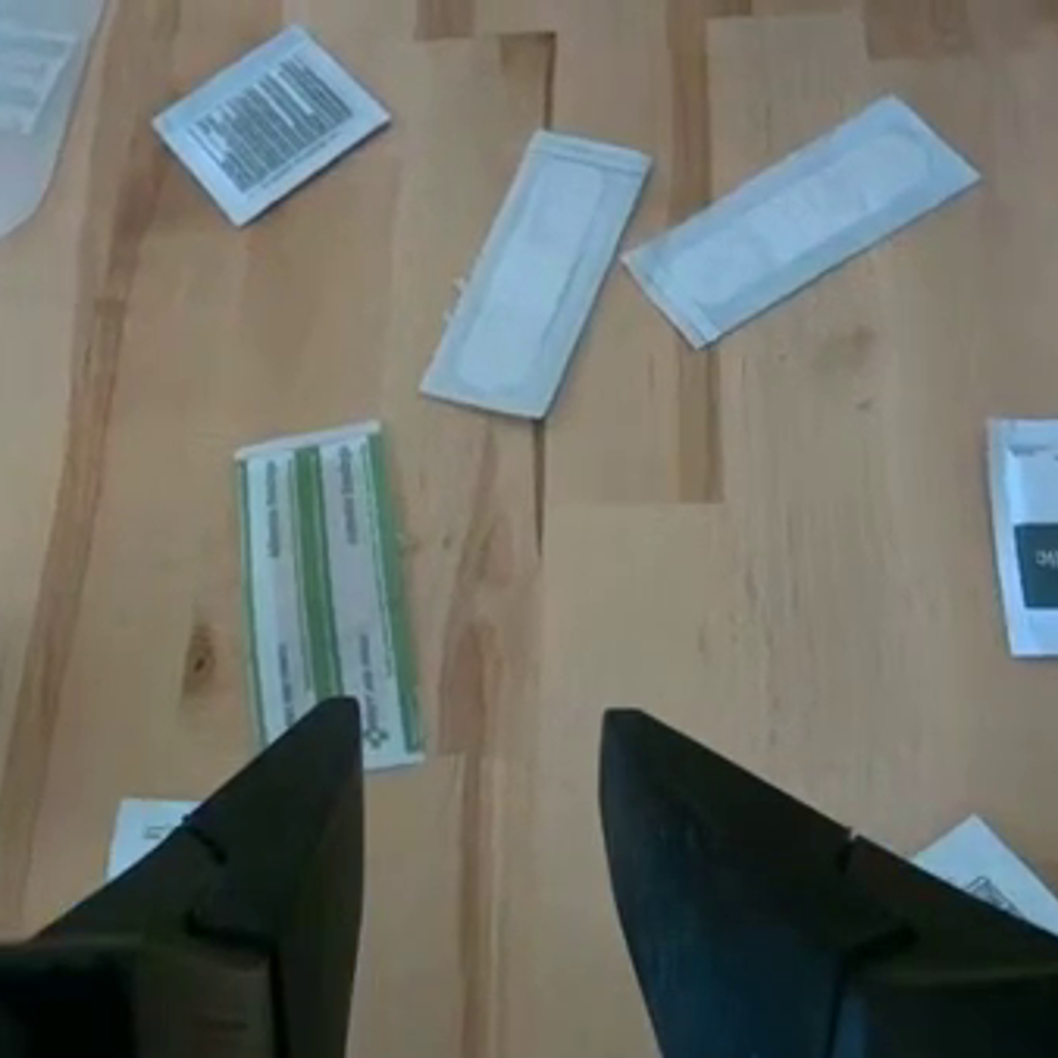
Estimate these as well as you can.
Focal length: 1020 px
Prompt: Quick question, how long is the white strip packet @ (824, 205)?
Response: 3.5 inches.

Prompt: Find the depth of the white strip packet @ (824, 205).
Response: 10.5 inches.

